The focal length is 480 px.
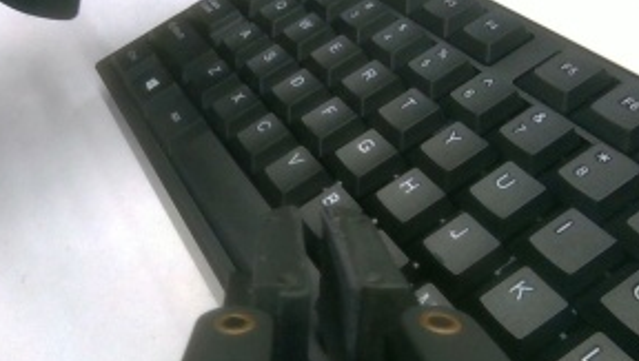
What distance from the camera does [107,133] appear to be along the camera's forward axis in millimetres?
194

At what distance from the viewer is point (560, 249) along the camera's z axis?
115mm

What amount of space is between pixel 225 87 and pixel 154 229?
56mm

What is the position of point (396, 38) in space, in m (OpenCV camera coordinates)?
(0.025, -0.047, 0.168)

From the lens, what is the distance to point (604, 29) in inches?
7.37

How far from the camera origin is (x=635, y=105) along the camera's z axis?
0.135m

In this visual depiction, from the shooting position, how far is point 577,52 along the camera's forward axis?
15.4 cm

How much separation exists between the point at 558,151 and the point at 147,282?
125 mm

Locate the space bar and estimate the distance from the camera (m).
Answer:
[242, 222], 0.137 m

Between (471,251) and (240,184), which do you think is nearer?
(471,251)

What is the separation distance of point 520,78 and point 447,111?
0.92 inches

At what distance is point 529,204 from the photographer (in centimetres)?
12.3

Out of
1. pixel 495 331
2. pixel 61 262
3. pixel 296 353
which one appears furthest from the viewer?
pixel 61 262

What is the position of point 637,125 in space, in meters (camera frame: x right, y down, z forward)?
(0.079, -0.014, 0.131)

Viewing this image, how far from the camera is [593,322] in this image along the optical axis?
0.108 metres

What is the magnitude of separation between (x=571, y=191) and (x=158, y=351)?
4.66 inches

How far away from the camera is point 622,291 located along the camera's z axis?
0.107 metres

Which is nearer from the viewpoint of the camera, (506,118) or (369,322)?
(369,322)
